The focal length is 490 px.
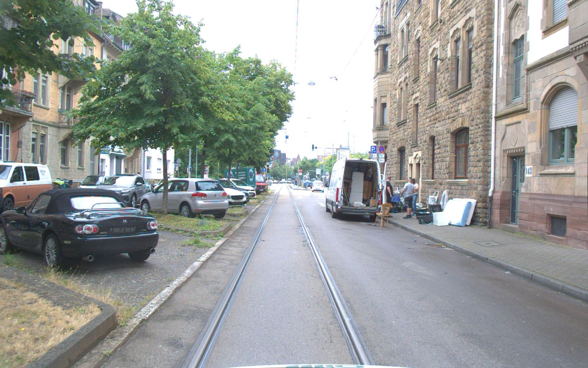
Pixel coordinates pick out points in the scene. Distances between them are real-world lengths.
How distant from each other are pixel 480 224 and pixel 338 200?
5963mm

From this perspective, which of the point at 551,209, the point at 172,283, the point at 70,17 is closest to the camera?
the point at 70,17

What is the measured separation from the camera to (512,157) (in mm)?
16121

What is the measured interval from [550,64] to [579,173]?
10.3ft

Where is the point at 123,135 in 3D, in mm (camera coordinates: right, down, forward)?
(-5065, -1257, 14288)

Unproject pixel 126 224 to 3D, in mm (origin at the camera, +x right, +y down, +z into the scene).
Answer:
(-2740, 654, 7870)

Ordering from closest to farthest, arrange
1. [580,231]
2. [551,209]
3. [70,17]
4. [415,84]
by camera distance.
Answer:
[70,17] < [580,231] < [551,209] < [415,84]

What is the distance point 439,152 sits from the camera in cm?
2226

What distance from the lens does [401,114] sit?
1199 inches

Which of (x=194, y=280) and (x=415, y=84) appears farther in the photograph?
(x=415, y=84)

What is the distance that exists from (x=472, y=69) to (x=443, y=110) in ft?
11.3

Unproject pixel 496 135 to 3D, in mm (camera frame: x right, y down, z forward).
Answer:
(6684, -1456, 16722)

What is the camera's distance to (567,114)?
509 inches

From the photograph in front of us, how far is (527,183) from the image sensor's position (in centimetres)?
1455

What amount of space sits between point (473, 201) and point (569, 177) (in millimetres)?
5394

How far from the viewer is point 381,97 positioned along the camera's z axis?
34.7 metres

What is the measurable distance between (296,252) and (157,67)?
725 cm

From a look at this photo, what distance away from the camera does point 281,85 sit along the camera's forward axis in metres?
51.3

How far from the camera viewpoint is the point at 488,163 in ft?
56.6

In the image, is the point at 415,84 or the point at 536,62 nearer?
the point at 536,62

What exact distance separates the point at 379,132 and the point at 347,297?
28.7 metres

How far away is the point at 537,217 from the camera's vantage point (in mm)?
13827
